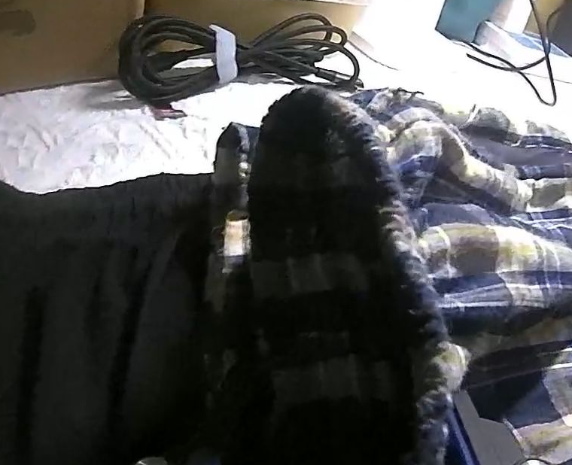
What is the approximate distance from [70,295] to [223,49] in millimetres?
168

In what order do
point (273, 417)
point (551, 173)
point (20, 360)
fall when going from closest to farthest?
point (273, 417) → point (20, 360) → point (551, 173)

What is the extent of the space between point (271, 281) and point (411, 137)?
0.06 meters

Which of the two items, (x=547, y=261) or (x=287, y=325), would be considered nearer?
(x=287, y=325)

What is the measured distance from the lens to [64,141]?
207mm

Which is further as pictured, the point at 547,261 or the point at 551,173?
the point at 551,173

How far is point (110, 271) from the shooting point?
145 millimetres

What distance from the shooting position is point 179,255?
0.496 ft

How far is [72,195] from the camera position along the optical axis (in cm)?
17.1

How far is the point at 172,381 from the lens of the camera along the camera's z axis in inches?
4.85

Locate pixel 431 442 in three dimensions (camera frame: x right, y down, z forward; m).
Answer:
(0.025, 0.038, 0.074)

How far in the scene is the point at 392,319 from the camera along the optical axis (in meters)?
0.09

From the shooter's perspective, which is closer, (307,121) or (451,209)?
(307,121)

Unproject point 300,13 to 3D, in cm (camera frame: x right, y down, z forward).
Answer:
(0.6, -14.1, 27.5)

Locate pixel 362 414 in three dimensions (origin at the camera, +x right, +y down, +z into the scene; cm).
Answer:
(1.5, 3.6, 8.7)

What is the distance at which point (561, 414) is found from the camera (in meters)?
0.12

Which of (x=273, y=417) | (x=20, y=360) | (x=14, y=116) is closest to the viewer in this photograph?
(x=273, y=417)

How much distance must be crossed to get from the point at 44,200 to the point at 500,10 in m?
0.46

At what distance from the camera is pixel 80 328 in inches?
5.07

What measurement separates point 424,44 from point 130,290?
32.6 cm

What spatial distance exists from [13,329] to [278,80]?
0.702ft

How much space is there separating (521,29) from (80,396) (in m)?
0.51

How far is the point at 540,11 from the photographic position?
1.361ft
